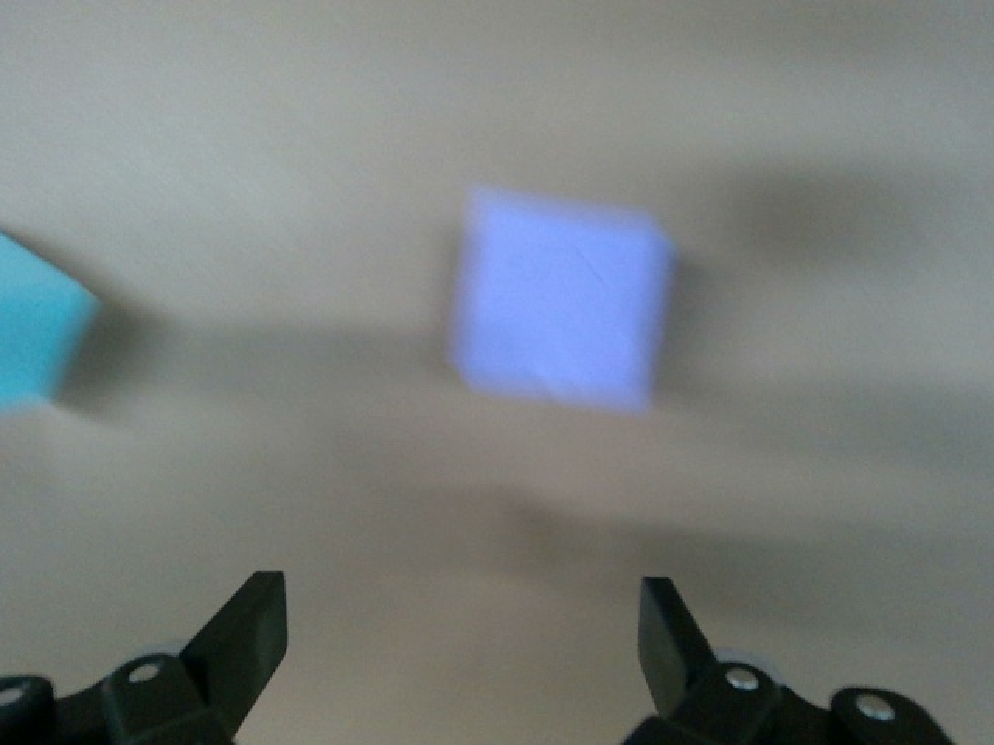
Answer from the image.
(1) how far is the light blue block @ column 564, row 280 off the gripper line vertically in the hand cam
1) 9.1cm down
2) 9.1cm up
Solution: 2) 9.1cm up
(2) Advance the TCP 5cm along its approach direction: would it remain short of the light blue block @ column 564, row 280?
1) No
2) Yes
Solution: 1) No
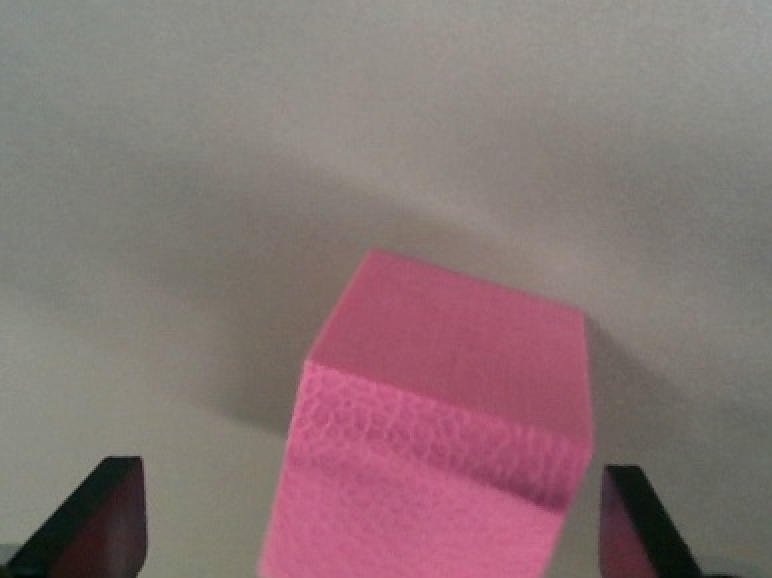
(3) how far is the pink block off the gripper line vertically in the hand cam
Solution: 1.5cm up
